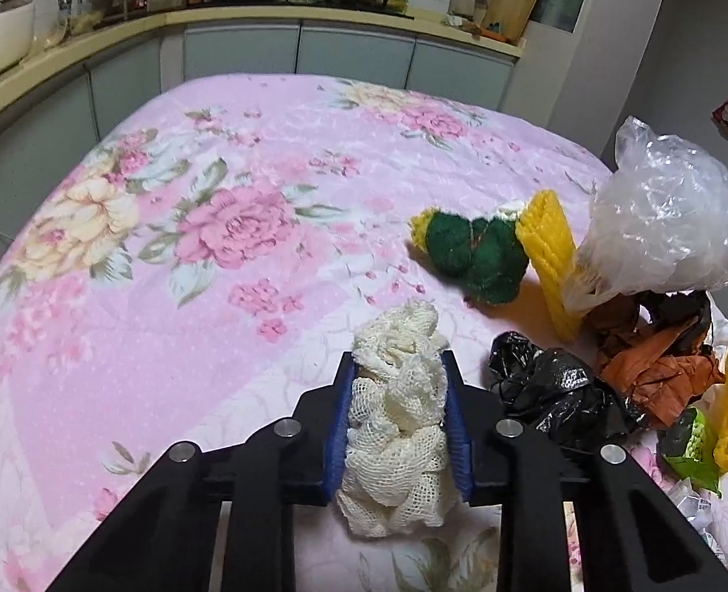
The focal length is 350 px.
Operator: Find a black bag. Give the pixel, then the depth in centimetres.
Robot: [553, 388], 10.6 centimetres
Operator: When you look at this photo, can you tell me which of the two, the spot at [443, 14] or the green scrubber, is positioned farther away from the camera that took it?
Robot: spot at [443, 14]
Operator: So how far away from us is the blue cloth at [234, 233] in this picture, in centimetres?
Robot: Not in frame
